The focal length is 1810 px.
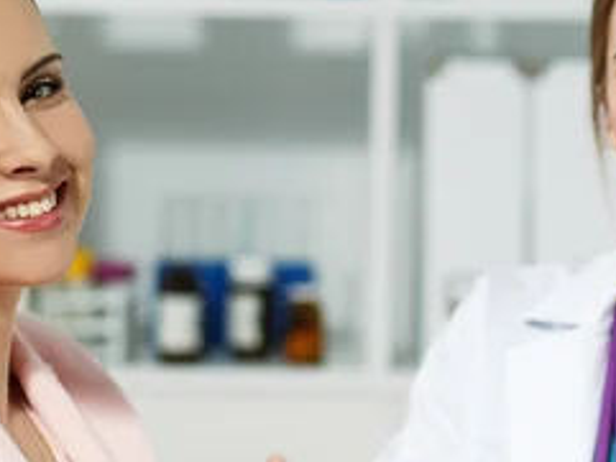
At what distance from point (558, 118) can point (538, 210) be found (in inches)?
5.5

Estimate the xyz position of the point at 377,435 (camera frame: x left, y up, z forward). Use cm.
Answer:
(-10, -30, 269)

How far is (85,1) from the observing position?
272 cm

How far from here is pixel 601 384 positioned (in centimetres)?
178

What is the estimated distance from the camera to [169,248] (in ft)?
10.2

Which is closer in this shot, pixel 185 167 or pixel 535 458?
pixel 535 458

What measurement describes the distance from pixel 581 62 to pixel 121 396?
1351mm

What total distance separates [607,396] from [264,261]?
1202 mm

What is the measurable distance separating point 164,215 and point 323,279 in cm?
29

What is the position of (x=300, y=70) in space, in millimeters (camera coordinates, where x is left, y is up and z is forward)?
(12, 274, 3121)

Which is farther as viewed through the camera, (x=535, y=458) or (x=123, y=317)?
(x=123, y=317)

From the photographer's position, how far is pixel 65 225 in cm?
135

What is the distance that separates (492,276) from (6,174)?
73 cm

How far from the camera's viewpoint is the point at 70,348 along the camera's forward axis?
1.57 meters

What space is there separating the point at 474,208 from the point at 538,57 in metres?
0.35

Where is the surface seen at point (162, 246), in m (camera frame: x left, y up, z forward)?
(0.25, -0.03, 3.12)

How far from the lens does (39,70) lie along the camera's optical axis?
4.44 ft

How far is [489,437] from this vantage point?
1785 mm

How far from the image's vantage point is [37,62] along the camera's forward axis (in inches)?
53.0

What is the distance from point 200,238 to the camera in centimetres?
312
